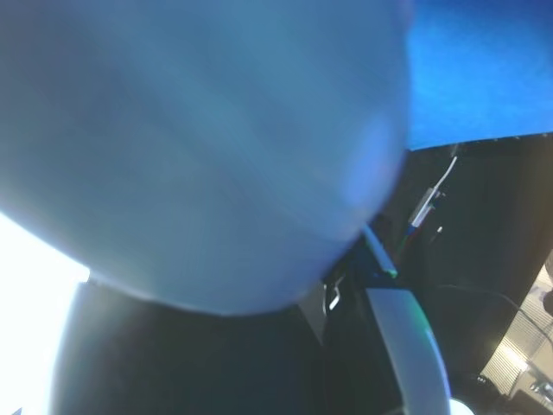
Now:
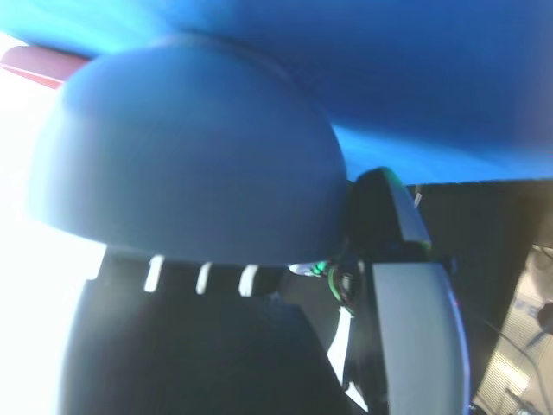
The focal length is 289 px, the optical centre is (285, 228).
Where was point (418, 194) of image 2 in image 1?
[455, 158]
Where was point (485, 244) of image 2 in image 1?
[517, 217]
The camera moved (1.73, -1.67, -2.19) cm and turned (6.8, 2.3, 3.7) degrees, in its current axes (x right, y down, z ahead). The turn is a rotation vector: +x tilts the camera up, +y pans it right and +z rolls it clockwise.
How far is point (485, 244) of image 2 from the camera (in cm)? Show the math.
Match in image 1: (517, 217)
Lens distortion: too large to triangulate
Depth ≈ 64.5 cm
